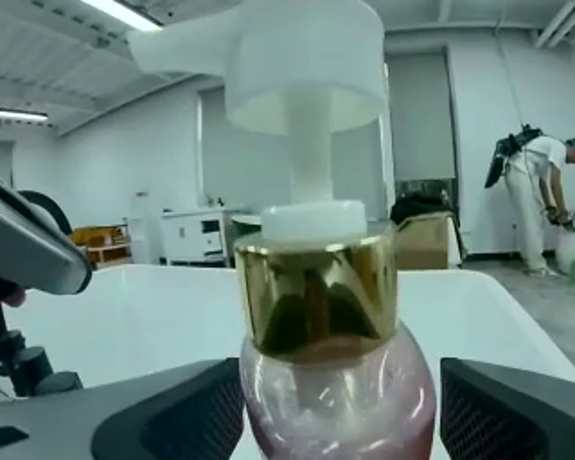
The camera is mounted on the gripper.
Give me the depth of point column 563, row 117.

1.81 m

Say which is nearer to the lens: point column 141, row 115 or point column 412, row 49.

point column 412, row 49

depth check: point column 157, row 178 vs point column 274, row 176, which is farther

point column 157, row 178

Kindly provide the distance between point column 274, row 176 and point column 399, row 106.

1.69 m

